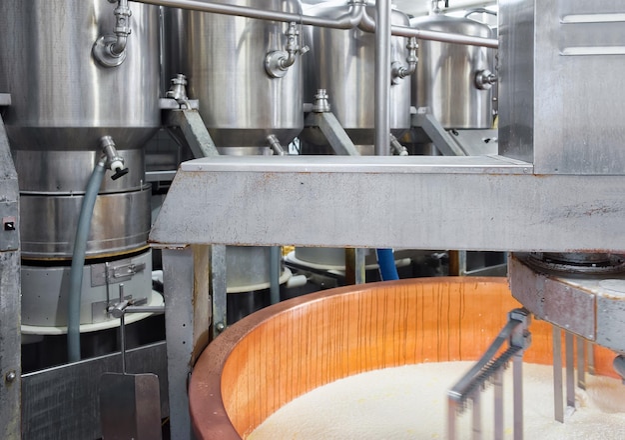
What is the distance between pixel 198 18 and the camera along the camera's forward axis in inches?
83.6

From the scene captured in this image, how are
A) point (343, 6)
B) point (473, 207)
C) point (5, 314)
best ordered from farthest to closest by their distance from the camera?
point (343, 6)
point (5, 314)
point (473, 207)

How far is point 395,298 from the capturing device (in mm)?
1540

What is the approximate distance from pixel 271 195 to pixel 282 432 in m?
0.66

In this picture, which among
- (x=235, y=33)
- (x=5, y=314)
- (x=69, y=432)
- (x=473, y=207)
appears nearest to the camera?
(x=473, y=207)

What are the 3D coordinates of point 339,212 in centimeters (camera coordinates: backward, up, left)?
(-77, 1, -3)

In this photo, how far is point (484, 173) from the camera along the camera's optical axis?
2.44 ft

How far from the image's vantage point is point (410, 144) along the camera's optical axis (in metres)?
3.22

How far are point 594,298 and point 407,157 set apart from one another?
0.34 meters

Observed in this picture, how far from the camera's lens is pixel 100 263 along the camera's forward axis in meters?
1.90

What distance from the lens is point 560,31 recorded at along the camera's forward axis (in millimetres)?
716

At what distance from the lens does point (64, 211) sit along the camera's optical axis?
185cm

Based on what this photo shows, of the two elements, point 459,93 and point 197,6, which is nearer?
point 197,6

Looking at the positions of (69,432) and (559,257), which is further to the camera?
(69,432)

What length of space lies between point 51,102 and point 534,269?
56.2 inches

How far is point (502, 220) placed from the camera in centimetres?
74

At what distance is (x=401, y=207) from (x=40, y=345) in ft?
5.11

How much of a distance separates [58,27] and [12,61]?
160 millimetres

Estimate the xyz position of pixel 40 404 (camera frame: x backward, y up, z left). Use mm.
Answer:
(-1686, -495, 732)

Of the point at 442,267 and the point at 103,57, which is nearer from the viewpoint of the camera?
the point at 103,57

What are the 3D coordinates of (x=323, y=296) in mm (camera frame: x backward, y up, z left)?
(-1444, -176, -26)

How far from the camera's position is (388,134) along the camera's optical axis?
212cm

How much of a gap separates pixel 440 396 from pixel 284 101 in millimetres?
1236
